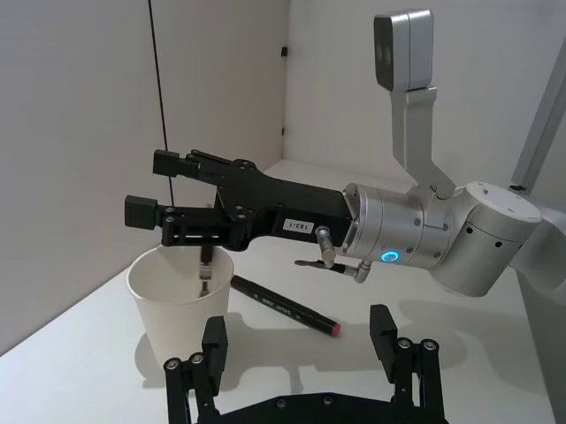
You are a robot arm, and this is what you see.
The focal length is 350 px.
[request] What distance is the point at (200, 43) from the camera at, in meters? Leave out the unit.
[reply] 0.515
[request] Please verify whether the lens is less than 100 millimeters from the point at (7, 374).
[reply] No.
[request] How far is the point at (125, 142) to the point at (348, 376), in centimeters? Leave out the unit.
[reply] 37.1
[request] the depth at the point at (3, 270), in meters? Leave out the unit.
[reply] 0.328
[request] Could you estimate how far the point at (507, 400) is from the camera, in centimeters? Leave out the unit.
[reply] 33.8
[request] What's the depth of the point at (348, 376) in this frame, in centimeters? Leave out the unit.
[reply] 34.8
